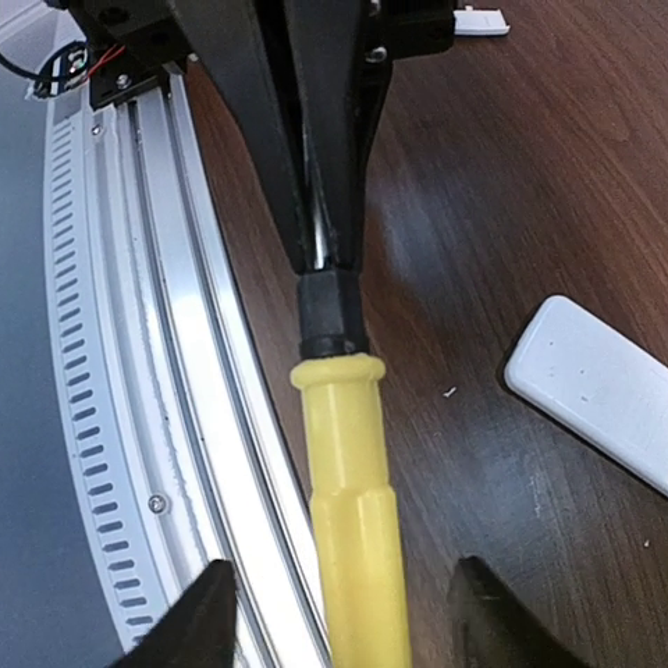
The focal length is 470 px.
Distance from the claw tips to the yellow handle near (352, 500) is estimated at 0.027 m.
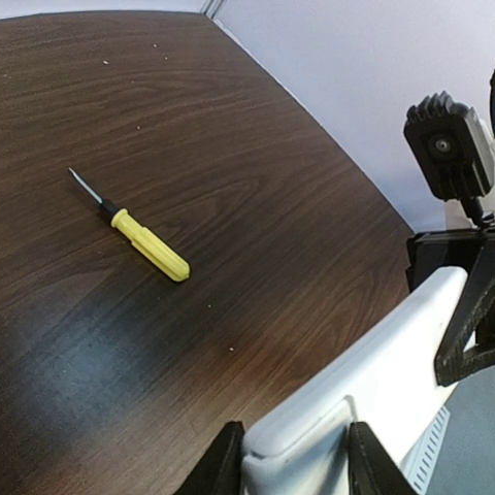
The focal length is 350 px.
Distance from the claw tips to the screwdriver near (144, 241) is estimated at 0.228 m.
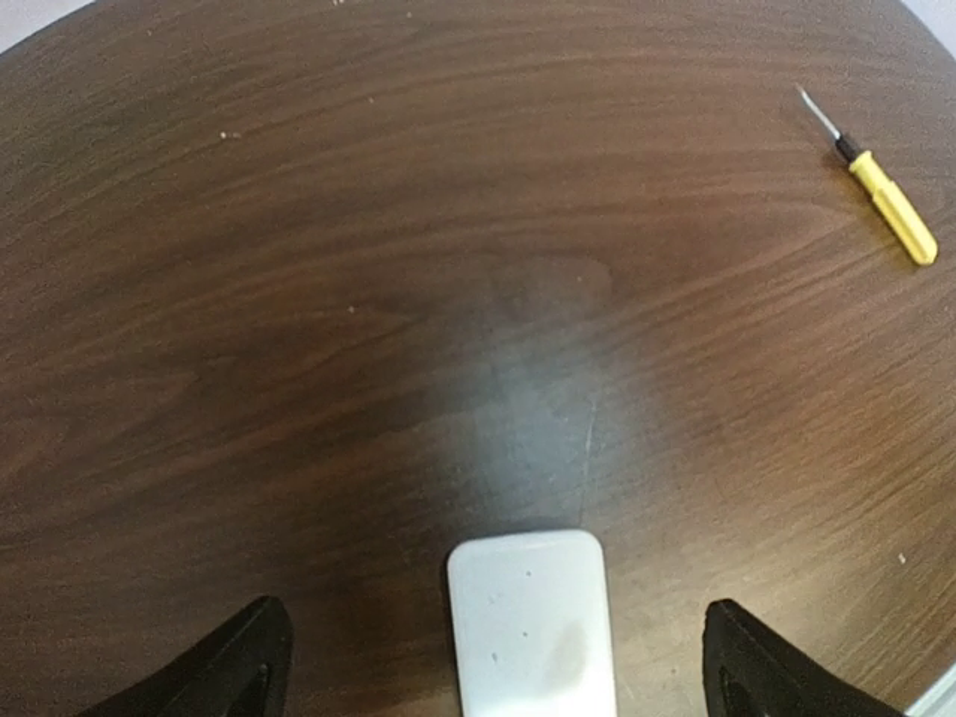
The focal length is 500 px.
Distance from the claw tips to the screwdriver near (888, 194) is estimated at 0.333 m.
